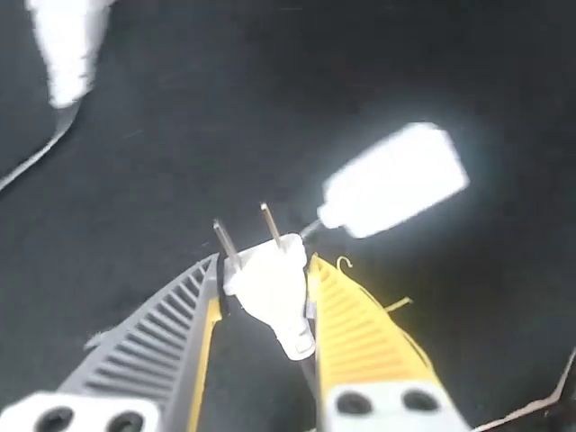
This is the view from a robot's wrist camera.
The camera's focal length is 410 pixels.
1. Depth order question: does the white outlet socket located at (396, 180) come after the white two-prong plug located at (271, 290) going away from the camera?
Yep.
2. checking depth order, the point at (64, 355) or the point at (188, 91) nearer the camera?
The point at (188, 91).
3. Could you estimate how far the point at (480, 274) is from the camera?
8.1 in.
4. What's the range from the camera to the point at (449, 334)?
8.5 in.
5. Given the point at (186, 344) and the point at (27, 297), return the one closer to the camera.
The point at (186, 344).
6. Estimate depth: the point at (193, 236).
7.9 in.
